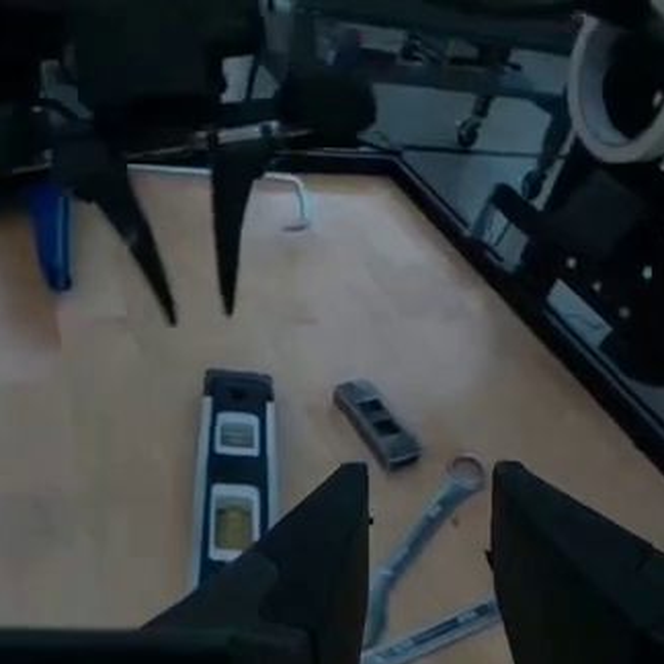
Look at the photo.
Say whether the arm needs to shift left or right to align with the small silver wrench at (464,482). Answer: Hmm, right.
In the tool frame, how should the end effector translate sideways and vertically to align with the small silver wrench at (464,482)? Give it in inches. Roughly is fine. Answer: You'd move 2 inches to the right and 5 inches down.
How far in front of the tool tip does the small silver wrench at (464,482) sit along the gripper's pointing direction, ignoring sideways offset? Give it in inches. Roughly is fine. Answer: That'd be 10 inches.
